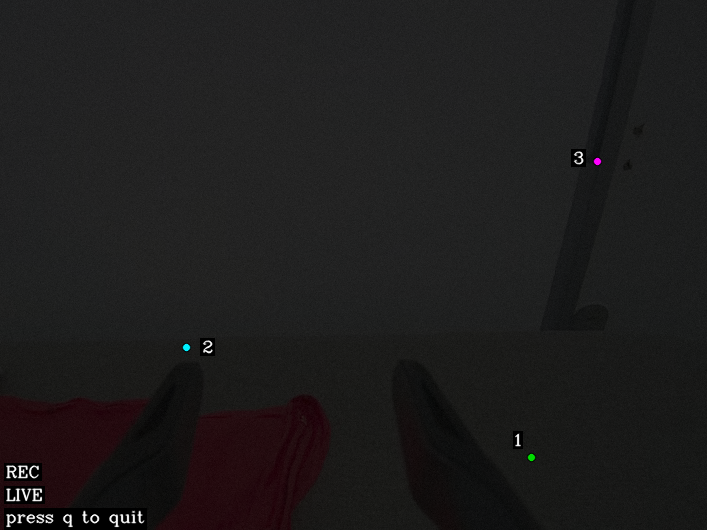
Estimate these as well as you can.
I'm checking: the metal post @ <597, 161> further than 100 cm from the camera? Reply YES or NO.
NO
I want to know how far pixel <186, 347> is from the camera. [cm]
around 41 cm
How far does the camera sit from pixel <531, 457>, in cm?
around 30 cm
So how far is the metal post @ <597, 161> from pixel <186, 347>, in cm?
around 51 cm
